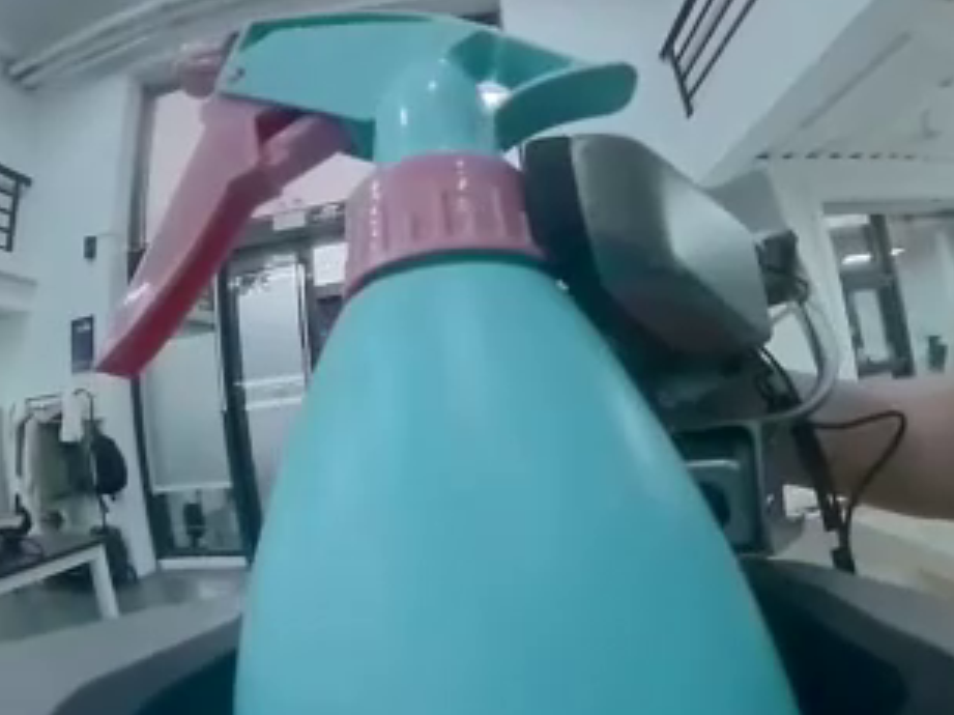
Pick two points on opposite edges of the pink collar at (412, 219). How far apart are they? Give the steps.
Actual size ≈ 3.4 cm
Endpoints: (346, 231), (523, 199)
Size in pixels = √((523 - 346)² + (231 - 199)²) = 180 px
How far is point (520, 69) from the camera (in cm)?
13.2
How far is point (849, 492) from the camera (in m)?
0.246
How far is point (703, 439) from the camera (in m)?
0.134
